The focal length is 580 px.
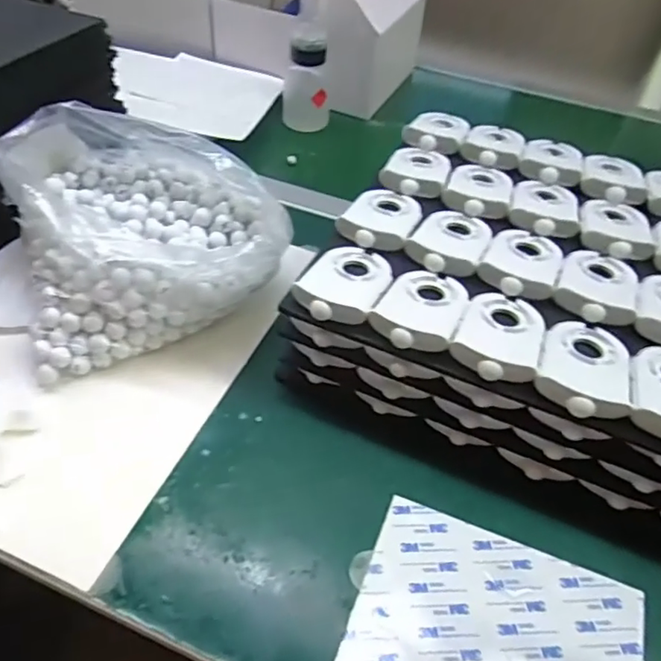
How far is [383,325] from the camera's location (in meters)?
0.40

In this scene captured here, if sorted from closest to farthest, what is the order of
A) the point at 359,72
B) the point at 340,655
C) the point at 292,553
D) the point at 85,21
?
1. the point at 340,655
2. the point at 292,553
3. the point at 85,21
4. the point at 359,72

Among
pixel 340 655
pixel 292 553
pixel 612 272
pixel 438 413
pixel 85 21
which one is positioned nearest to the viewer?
pixel 340 655

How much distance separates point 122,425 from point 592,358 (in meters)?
0.36

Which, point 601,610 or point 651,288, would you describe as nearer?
point 601,610

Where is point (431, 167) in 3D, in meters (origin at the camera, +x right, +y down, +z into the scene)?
(0.098, -0.158, 0.573)

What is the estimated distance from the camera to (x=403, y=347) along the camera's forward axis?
0.40 metres

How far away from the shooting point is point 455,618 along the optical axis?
0.36 meters

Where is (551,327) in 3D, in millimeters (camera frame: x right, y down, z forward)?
(160, -2, 424)

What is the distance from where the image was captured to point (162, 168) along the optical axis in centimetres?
57.4

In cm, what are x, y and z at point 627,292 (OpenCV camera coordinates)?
(23.3, -2.9, 46.0)

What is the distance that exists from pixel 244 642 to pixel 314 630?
43mm

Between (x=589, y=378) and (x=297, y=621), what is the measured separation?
248 millimetres

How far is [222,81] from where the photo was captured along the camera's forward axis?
850 mm

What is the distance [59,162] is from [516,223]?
0.44 m

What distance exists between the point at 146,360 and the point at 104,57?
0.35 meters

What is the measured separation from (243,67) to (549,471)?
0.75m

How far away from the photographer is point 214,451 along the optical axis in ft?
1.41

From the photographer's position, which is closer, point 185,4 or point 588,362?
point 588,362

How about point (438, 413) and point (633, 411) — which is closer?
point (633, 411)

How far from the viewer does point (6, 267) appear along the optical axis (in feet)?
1.79

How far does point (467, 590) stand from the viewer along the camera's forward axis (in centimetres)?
37.4

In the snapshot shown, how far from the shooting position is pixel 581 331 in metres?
0.43
